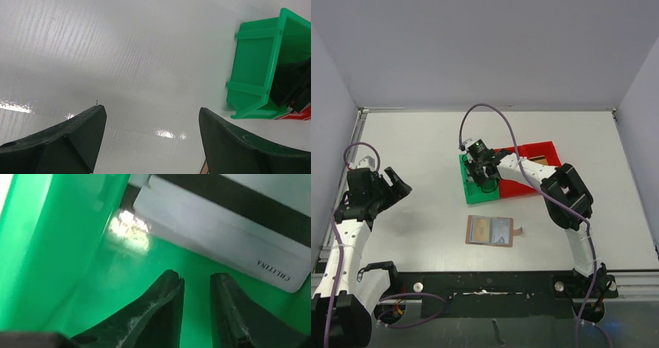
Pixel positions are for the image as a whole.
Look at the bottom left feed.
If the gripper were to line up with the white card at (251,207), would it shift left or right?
right

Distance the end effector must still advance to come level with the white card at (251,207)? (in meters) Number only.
0.024

